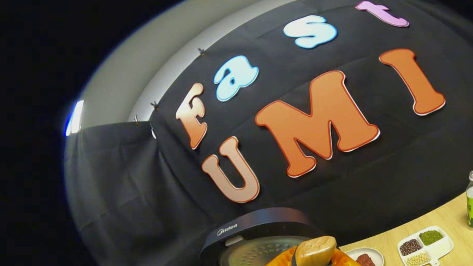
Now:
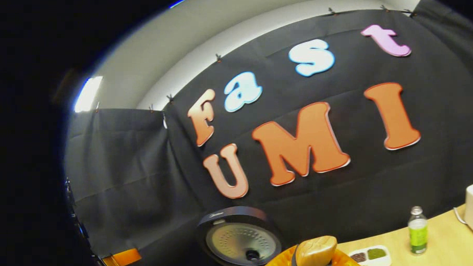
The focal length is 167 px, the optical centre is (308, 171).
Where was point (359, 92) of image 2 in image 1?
[373, 58]
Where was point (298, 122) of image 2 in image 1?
[310, 95]
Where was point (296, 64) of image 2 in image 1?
[295, 38]
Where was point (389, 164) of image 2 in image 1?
[421, 132]
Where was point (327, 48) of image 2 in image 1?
[325, 22]
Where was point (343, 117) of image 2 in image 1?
[361, 84]
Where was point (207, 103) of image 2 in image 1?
[195, 98]
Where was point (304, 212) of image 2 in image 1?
[335, 204]
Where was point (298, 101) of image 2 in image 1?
[305, 74]
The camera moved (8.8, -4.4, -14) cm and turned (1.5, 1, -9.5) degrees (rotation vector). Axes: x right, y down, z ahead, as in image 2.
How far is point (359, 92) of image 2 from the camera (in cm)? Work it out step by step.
Match in image 1: (373, 58)
Lens distortion: too large to triangulate
Depth by eye ≈ 60.4 cm
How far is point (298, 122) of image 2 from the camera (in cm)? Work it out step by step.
Match in image 1: (310, 95)
Lens distortion: too large to triangulate
Depth by eye ≈ 68.6 cm
